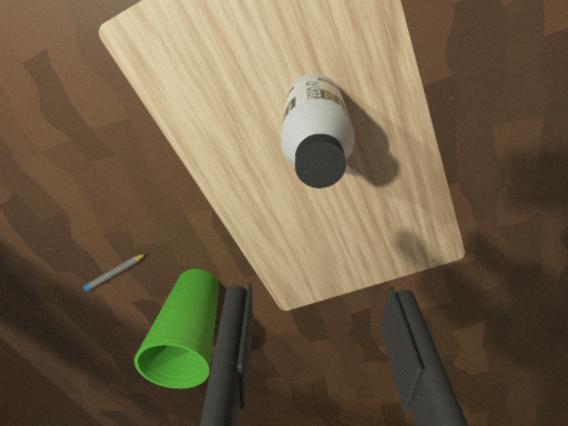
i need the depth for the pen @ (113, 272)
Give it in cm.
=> ~42.8 cm
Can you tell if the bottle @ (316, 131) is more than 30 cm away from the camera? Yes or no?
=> No
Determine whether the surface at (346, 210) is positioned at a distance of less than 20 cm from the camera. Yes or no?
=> No
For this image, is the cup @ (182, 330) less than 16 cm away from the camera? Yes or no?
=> No
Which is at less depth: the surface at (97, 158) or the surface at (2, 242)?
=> The surface at (97, 158)
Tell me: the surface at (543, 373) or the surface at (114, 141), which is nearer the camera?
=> The surface at (114, 141)
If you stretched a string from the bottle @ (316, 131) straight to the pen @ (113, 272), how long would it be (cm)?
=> ~32.5 cm
